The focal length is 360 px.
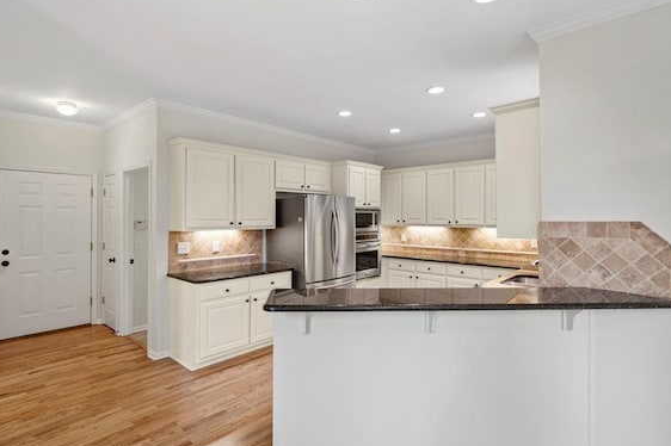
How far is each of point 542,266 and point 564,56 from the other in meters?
1.29

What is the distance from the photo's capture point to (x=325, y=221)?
452 cm

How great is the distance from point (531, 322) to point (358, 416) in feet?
3.46

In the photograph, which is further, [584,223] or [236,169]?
[236,169]

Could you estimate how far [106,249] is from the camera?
4864mm

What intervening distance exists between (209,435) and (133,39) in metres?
2.68

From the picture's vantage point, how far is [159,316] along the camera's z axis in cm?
379

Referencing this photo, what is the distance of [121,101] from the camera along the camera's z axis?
3.80 meters

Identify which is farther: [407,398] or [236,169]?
[236,169]

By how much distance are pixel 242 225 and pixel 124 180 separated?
159cm

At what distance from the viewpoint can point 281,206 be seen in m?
4.53

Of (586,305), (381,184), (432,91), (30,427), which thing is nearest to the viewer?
(586,305)

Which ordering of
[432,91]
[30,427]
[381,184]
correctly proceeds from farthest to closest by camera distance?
[381,184] > [432,91] > [30,427]

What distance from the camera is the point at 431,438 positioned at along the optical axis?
6.34 feet

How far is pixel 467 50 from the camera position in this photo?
8.34ft

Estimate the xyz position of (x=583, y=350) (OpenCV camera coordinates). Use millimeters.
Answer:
(1344, 689, 1947)

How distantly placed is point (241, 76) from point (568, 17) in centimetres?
237

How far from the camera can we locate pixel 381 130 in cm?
497

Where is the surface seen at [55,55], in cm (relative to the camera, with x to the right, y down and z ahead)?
(-207, -124, 272)

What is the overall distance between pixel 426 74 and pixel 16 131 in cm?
465

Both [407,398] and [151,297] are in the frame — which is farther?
[151,297]

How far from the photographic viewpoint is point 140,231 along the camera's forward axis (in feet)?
15.1

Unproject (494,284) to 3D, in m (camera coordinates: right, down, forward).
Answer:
(1.35, 0.52, 3.05)
